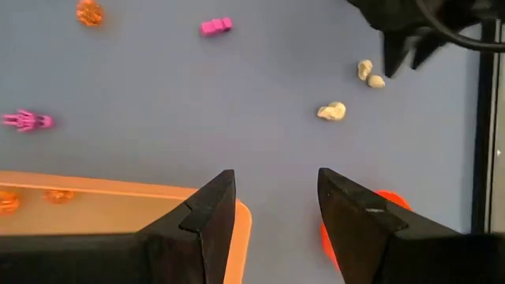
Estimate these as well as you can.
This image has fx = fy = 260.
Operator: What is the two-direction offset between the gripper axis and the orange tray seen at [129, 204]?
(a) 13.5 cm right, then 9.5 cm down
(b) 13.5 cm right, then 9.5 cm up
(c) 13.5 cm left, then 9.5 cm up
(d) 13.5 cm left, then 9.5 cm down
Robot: d
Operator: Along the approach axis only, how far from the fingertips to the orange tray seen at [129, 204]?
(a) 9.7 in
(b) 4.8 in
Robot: b
